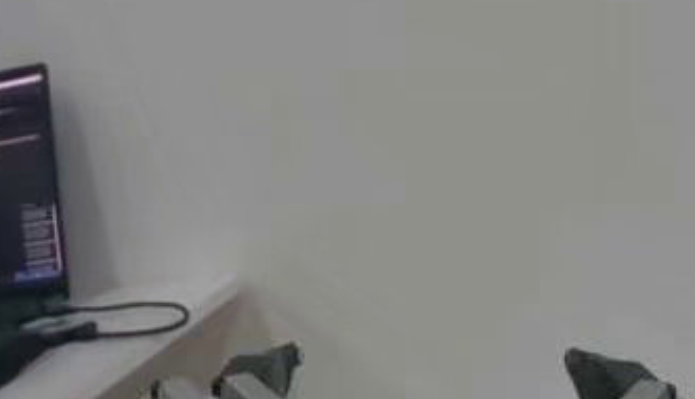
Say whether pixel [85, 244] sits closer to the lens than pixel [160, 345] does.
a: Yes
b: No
b

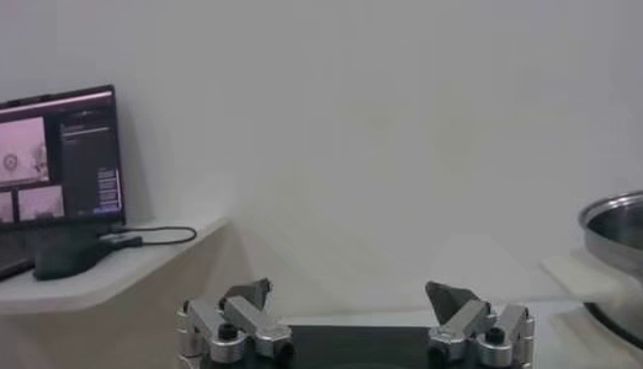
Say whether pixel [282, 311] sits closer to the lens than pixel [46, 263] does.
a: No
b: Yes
a

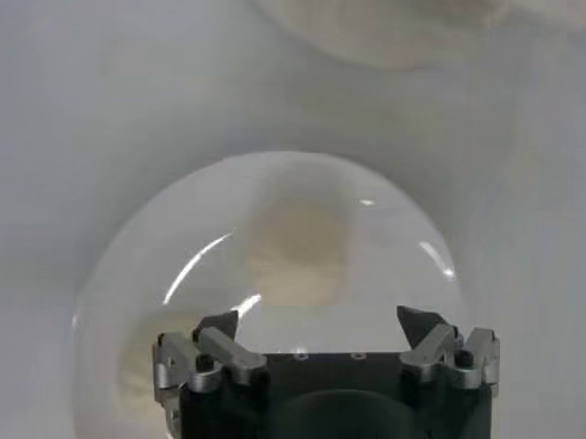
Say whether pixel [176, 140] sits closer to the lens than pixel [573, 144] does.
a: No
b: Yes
b

